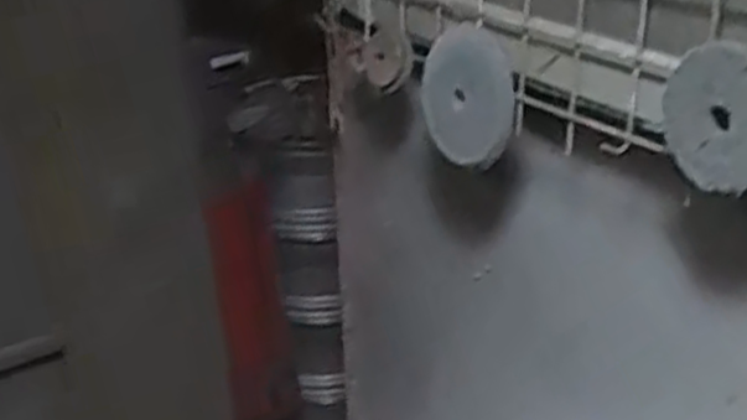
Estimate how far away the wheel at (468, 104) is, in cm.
75.6
